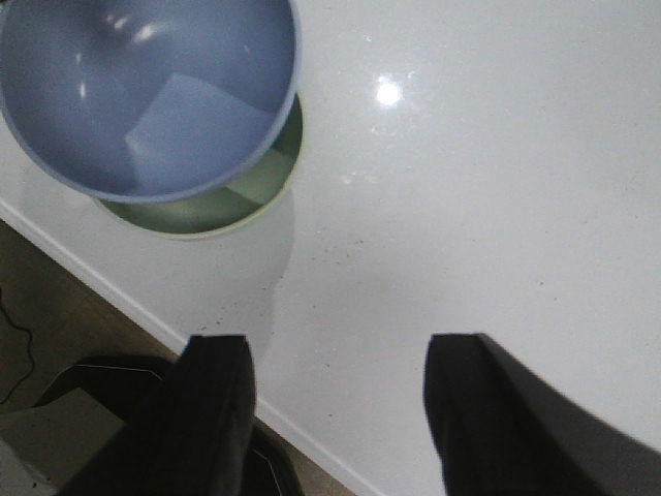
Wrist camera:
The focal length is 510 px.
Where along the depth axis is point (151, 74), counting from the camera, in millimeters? About 316 millimeters from the camera.
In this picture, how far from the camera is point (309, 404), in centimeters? Estimated at 30.8 centimeters.
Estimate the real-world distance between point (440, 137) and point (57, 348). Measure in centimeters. 104.3 centimeters or so.
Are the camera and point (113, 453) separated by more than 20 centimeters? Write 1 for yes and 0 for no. 0
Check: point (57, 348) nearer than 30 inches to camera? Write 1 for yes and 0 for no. 0
